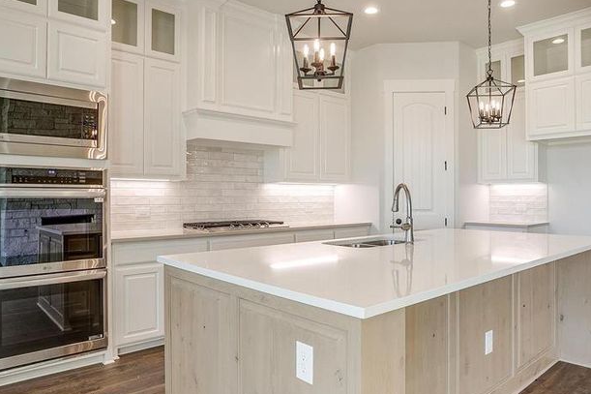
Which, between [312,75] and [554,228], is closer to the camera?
[312,75]

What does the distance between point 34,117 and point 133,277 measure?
4.13ft

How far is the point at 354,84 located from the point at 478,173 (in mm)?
1831

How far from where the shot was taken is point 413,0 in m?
3.93

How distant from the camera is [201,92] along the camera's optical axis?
12.7ft

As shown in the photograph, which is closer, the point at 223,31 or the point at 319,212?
the point at 223,31

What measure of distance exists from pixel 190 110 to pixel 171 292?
214cm

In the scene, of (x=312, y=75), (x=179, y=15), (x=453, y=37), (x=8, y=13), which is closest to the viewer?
(x=312, y=75)

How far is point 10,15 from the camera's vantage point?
290cm

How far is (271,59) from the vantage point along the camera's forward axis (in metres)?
4.38

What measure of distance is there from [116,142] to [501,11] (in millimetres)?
3615

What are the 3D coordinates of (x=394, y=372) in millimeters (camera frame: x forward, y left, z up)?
(1342, -305, -540)

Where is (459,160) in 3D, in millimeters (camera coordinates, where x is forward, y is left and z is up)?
(4929, -1857, 411)

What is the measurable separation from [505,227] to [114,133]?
155 inches

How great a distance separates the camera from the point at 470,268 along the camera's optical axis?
1.79m

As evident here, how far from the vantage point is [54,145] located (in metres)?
3.02

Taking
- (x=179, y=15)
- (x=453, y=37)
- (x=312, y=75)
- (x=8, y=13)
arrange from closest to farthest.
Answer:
(x=312, y=75)
(x=8, y=13)
(x=179, y=15)
(x=453, y=37)

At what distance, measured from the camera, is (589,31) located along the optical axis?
13.5 ft

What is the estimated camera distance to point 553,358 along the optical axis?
9.91 feet

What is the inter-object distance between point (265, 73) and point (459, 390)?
324 cm

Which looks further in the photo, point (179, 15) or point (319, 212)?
point (319, 212)

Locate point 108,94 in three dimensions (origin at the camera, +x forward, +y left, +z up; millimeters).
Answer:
(3257, 1306, 718)

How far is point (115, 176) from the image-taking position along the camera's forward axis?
361 centimetres
